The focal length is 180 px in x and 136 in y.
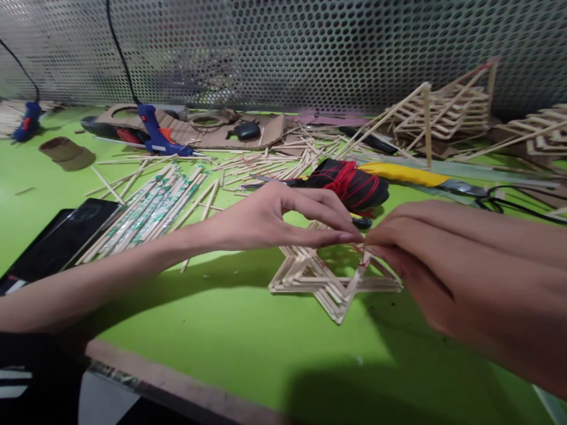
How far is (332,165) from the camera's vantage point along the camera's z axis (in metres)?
0.241

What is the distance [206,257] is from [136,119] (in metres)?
0.370

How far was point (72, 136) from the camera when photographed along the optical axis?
0.365m

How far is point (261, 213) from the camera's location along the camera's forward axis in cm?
13.7

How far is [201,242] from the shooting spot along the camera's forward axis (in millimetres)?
134

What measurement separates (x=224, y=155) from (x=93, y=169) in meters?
0.276

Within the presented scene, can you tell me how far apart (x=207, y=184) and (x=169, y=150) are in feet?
0.459

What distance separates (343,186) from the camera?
23.9 cm

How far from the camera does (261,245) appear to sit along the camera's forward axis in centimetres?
13.7

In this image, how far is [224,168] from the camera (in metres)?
0.331

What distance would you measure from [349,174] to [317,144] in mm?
191

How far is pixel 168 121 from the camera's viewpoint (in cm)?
35.1

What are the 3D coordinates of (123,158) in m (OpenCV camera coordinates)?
(-0.343, -0.154, 0.330)

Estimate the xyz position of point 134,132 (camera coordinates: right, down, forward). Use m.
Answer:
(-0.295, -0.213, 0.312)

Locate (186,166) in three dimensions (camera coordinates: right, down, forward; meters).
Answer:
(-0.188, -0.120, 0.328)

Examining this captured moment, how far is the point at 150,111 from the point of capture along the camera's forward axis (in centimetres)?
27.6

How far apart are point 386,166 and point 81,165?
56.8 cm
